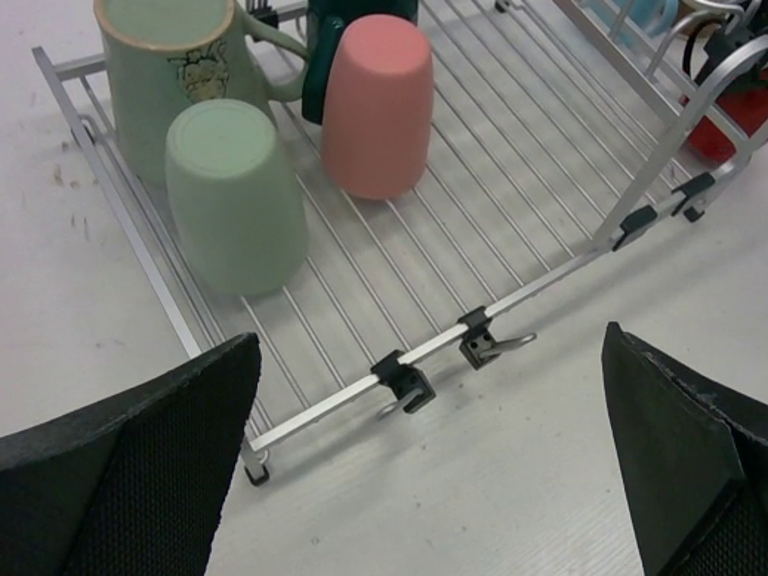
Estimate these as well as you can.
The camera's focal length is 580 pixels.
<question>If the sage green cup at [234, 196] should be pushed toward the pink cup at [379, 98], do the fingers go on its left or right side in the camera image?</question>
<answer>Left</answer>
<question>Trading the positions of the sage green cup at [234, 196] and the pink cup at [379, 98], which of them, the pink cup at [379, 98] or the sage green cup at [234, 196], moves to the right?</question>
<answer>The sage green cup</answer>
